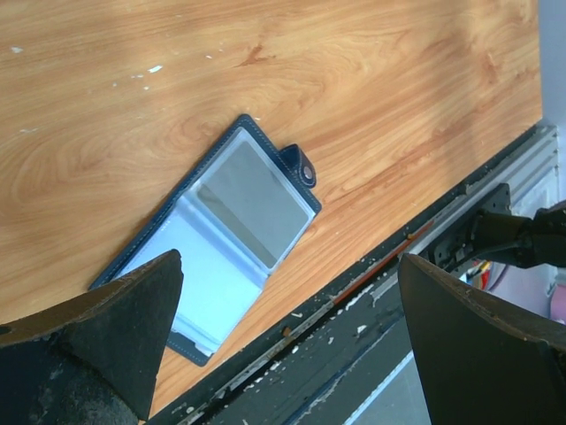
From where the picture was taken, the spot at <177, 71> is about 0.245 metres away.
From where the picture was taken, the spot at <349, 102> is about 0.339 metres away.
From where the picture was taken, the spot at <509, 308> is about 0.091 metres away.
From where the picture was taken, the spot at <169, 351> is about 0.264 metres away.
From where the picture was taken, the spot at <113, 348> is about 0.093 metres away.
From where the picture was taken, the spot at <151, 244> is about 0.238 metres away.
